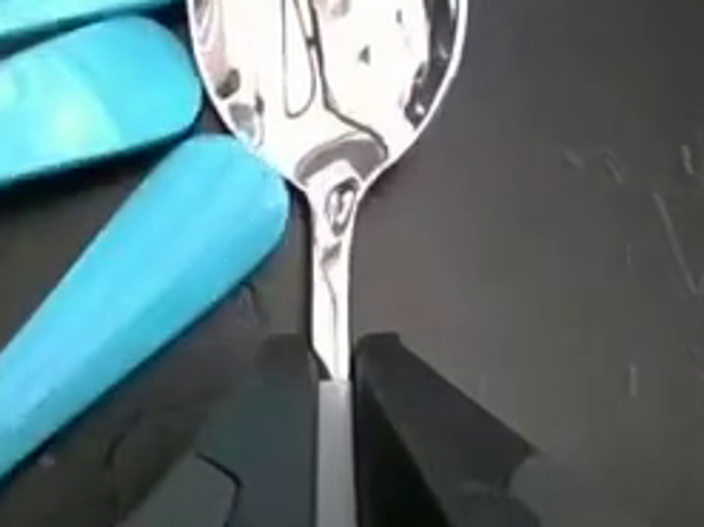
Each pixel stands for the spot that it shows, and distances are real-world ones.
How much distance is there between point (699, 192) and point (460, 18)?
39mm

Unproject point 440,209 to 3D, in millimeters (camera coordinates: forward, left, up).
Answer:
(120, -11, 7)

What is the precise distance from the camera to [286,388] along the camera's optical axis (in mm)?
89

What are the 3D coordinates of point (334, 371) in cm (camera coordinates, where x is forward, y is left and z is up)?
(9.5, 0.2, -1.1)

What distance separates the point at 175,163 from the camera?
11.0cm

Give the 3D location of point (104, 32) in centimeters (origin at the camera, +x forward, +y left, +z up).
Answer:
(11.3, 3.1, 2.9)

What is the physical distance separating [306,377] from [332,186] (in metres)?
0.030

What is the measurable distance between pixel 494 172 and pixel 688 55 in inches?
1.28

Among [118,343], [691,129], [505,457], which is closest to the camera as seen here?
[505,457]

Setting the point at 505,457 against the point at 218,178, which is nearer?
the point at 505,457

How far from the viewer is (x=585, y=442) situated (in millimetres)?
115

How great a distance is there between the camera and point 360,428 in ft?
0.305

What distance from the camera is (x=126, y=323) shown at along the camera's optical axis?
0.105 meters

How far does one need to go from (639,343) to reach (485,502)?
0.057 metres

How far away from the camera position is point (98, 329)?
0.341 ft

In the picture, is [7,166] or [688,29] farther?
[688,29]

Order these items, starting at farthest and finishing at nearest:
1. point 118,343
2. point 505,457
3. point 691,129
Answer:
point 691,129, point 118,343, point 505,457

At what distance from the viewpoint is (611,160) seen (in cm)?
12.5

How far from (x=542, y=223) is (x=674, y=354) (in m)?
0.023

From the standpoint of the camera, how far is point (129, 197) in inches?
4.47

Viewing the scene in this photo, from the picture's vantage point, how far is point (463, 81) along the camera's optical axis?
12.4 cm

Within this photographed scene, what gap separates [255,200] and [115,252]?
0.018 meters

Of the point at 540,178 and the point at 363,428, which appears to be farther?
the point at 540,178
